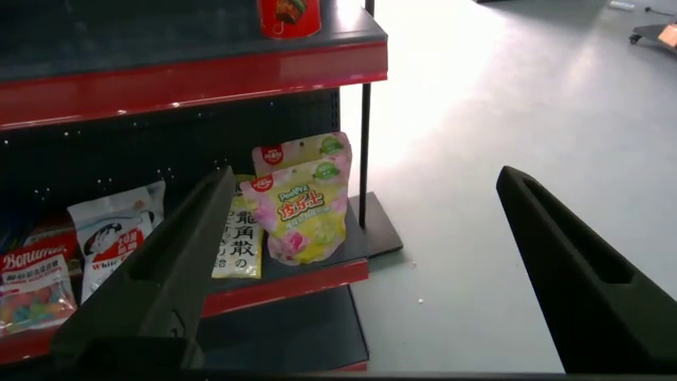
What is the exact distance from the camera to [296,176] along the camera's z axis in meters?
0.555

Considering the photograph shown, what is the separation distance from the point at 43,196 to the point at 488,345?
122.1cm

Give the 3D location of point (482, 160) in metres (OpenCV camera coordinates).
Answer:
(0.656, -0.150, 1.611)

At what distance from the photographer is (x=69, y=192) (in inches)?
29.38

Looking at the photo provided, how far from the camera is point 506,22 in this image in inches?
100.68

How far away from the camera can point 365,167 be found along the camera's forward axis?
1.117 metres

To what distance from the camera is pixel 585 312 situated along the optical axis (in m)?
0.082

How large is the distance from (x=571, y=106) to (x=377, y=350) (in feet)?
5.661

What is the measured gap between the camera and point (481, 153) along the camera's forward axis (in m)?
1.638

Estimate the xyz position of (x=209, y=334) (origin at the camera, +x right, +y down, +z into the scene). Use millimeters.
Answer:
(-361, 392, 959)

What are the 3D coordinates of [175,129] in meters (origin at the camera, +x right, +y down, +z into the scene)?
(-0.339, -0.129, 0.709)

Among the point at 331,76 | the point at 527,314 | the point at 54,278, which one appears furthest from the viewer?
the point at 527,314

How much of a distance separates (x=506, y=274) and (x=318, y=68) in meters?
1.135

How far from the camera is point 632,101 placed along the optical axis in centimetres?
196.0

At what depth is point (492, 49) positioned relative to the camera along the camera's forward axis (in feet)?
7.561

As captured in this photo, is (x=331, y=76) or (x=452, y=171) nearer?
(x=331, y=76)

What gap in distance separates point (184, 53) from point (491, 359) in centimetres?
112.2

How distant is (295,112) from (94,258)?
18.55 inches

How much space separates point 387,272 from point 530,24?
237.1 centimetres

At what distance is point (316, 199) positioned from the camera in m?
0.592

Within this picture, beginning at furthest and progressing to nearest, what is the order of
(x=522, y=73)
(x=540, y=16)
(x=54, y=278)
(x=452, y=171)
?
1. (x=540, y=16)
2. (x=522, y=73)
3. (x=452, y=171)
4. (x=54, y=278)

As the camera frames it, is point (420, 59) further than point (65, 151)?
Yes

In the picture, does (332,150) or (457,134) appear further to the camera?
(457,134)
